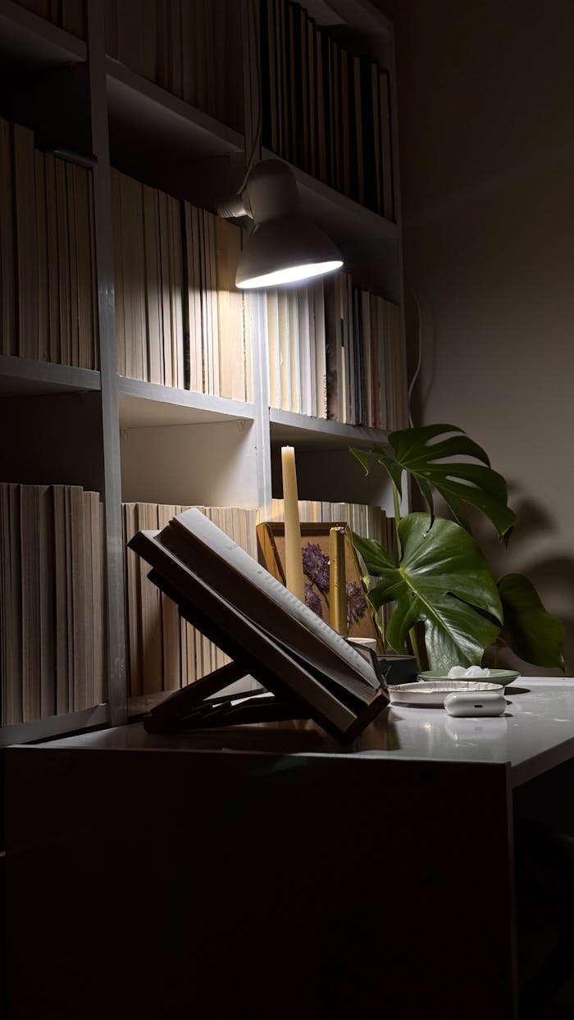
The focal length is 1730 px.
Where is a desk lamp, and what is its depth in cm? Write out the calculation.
Position in the image: (277, 232)
Edges: (254, 166), (297, 280)
Apparent span = √((297 - 254)² + (280 - 166)²) = 122 px
Physical span ≈ 13.6 cm
Distance = focal length · physical span / apparent span = 1730 · 13.6 / 122 = 192.9 cm
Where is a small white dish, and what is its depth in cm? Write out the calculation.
Position in the image: (435, 692)
Edges: (390, 697), (502, 684)
Apparent span = √((502 - 390)² + (697 - 684)²) = 113 px
Physical span ≈ 11.8 cm
Distance = focal length · physical span / apparent span = 1730 · 11.8 / 113 = 180.7 cm
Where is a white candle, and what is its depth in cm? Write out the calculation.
Position in the image: (292, 525)
Edges: (288, 447), (298, 598)
Apparent span = √((298 - 288)² + (598 - 447)²) = 151 px
Physical span ≈ 16.6 cm
Distance = focal length · physical span / apparent span = 1730 · 16.6 / 151 = 190.2 cm
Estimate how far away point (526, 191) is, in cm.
254.1
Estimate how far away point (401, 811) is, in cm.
146.7
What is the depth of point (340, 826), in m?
1.488
